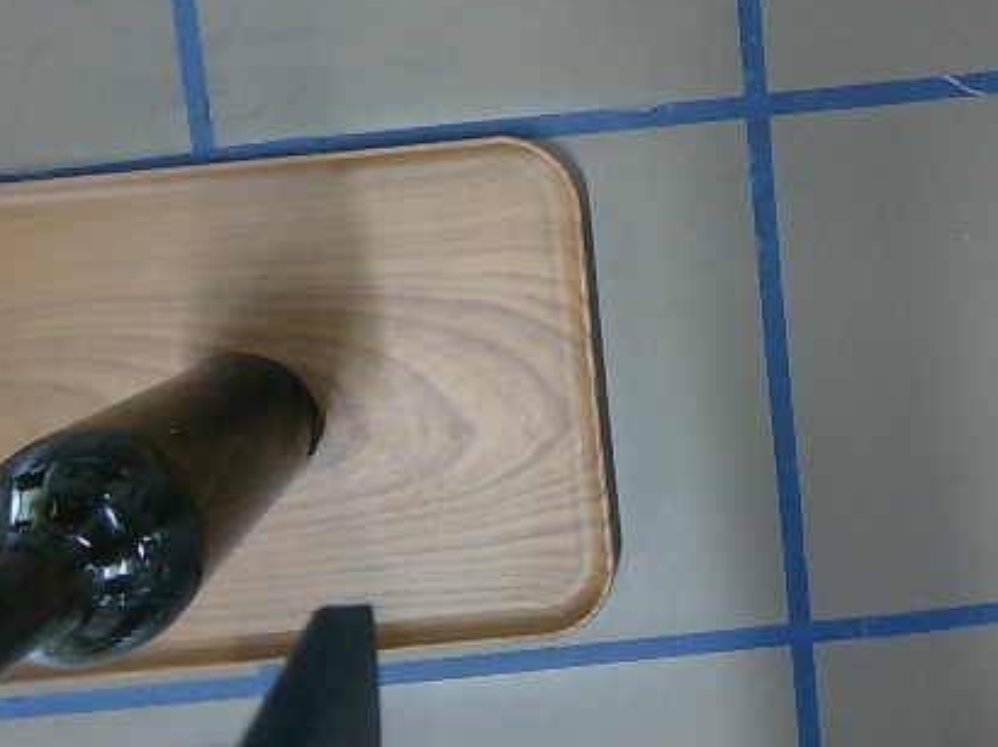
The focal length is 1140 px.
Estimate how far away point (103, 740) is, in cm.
52.2
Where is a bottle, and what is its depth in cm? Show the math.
Location: (96, 531)
Opposite edges: (20, 451), (115, 656)
Span in the image = √((115 - 20)² + (656 - 451)²) = 226 px
Actual span ≈ 6.9 cm
Distance from the camera = focal length · actual span / span in the image = 1140 · 6.9 / 226 = 34.8 cm
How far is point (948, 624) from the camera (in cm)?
51.9
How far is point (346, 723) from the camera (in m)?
0.126
